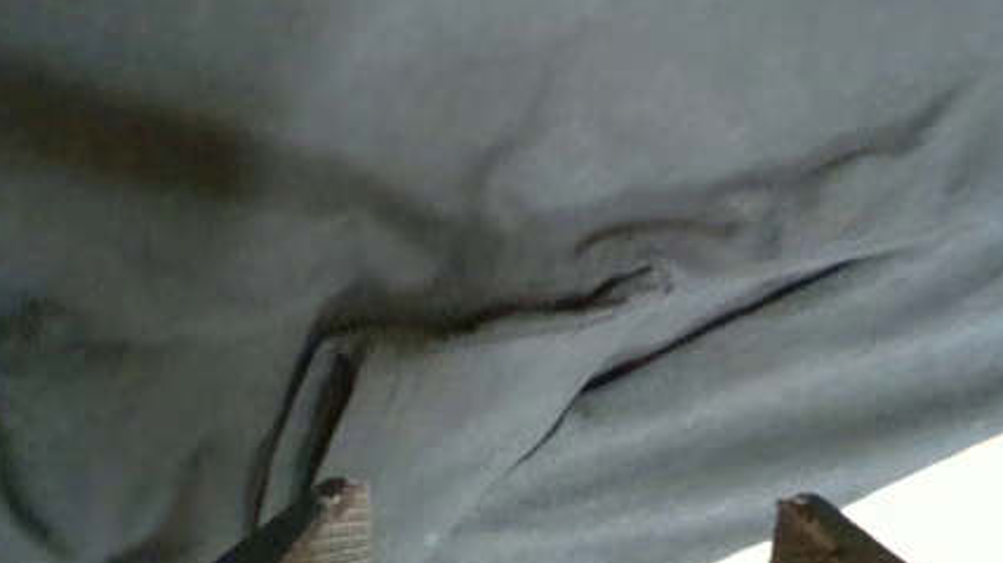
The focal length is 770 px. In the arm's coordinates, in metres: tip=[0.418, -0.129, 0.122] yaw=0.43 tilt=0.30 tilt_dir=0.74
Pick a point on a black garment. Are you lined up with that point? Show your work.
Black garment: at (754, 159)
Going straight down, the gripper lands at: (445, 220)
Offset right in the image ~ 0.092 m
Offset up in the image ~ 0.011 m
Image right, in the arm's axes = (cos(yaw), sin(yaw)) = (cos(0.43), sin(0.43)) = (0.909, 0.417)
Image up, in the arm's axes = (-sin(yaw), cos(yaw)) = (-0.417, 0.909)
Move = offset right * image right + offset up * image up = 0.092 * (0.909, 0.417) + 0.011 * (-0.417, 0.909) = (0.079, 0.048) m
Goal = tip + move = (0.418, -0.129) + (0.079, 0.048) = (0.497, -0.081) m
Length of the move = sqrt(0.079**2 + 0.048**2) = 0.092 m
Lined up (within 0.02 m)? 0.092 >= 0.02, so no
